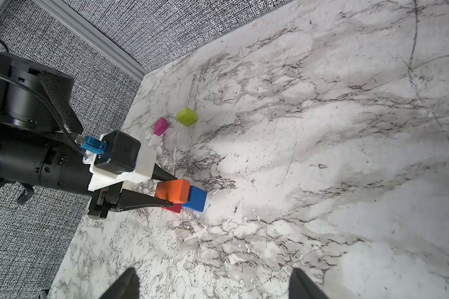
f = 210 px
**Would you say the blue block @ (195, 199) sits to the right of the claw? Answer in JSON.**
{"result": false}

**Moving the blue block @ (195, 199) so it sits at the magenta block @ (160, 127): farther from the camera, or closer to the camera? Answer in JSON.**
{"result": "farther"}

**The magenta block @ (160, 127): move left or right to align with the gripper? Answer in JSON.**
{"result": "right"}

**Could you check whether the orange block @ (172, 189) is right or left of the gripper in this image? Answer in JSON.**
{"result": "left"}

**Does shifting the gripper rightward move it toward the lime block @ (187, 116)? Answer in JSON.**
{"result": false}

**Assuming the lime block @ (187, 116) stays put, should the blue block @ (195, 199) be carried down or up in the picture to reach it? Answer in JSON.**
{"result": "up"}

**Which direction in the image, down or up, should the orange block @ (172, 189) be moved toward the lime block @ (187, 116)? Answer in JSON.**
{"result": "up"}

